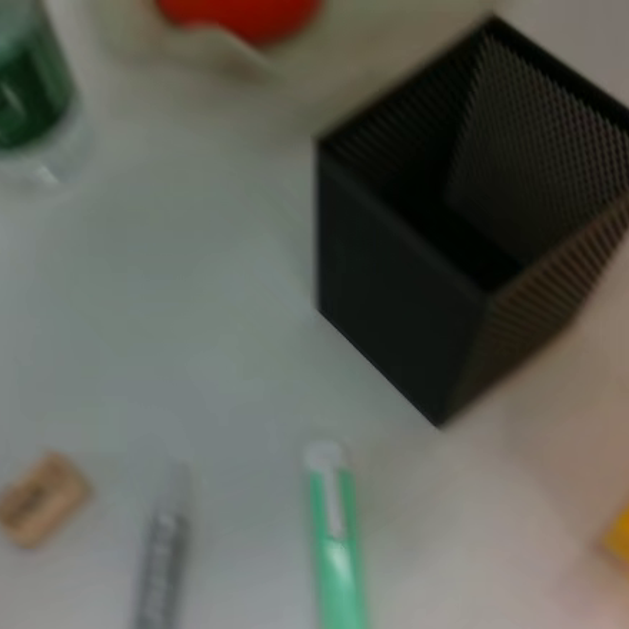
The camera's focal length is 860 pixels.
The pen holder located at (481,196) has a depth from the camera of 32.5 cm.
The true width of the pen holder located at (481,196) is 12.4 cm.
